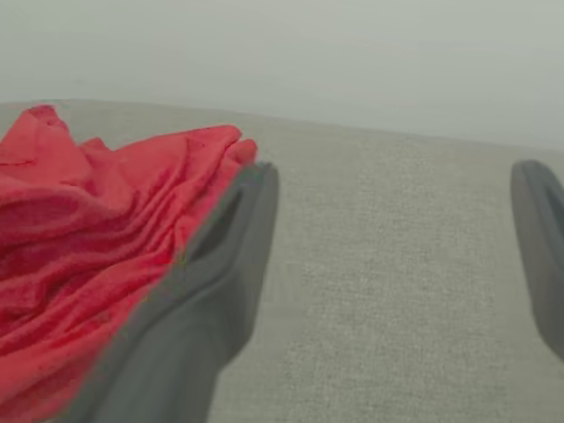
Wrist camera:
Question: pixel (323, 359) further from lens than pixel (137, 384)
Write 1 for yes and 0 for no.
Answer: 1

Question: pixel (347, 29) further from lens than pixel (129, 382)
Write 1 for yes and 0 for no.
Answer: 1

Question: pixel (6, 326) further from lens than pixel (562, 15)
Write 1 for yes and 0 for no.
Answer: 0

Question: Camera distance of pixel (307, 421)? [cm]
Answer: ~25.4 cm

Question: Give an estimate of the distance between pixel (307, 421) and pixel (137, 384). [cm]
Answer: ~19.2 cm

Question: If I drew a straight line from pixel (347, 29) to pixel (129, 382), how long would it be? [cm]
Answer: ~57.6 cm

